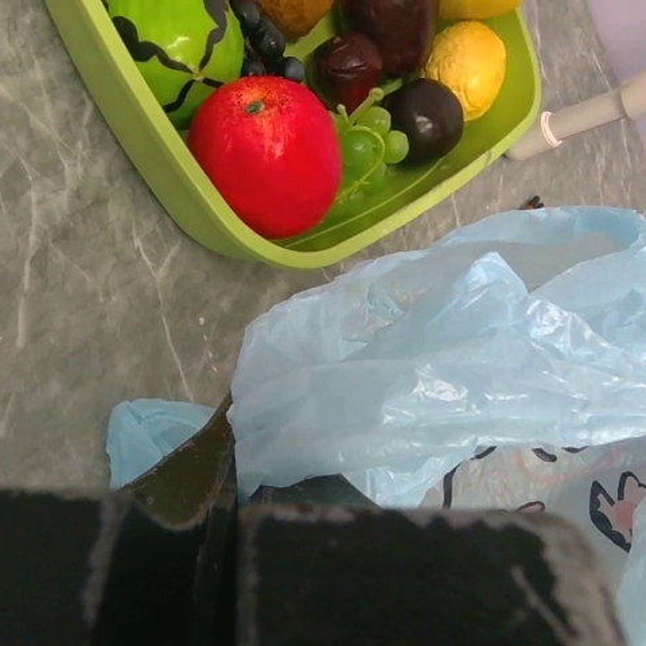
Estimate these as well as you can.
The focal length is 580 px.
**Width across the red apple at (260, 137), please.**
64 millimeters.

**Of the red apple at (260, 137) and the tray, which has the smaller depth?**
The red apple.

